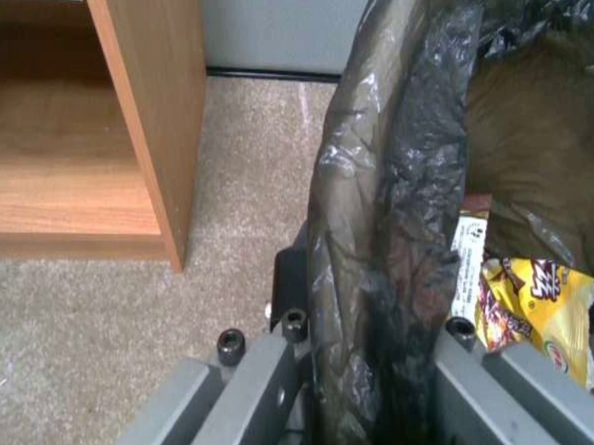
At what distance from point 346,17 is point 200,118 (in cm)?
30.5

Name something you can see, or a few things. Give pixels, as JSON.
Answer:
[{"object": "yellow wrapper", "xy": [536, 315]}]

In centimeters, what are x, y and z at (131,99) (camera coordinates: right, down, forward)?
(-14.1, -7.9, 27.7)

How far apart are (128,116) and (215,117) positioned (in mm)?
335

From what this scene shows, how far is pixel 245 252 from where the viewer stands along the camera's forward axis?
1.630ft

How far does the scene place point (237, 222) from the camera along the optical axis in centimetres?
51.9

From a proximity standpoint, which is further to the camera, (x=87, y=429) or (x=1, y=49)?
(x=1, y=49)

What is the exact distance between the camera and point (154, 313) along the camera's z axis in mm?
442

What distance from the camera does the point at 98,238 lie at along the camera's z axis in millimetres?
410

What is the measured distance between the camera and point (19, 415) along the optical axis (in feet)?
1.219

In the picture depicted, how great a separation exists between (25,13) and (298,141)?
50.0 cm

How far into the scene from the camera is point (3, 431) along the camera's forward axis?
363 millimetres

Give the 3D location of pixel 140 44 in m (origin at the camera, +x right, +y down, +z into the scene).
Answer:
(-0.139, -0.118, 0.288)

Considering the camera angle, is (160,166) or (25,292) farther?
(25,292)

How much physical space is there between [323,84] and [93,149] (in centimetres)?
43.7

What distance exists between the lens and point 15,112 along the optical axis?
1.557 feet

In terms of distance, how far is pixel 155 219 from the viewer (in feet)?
1.378

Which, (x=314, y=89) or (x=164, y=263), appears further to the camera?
(x=314, y=89)
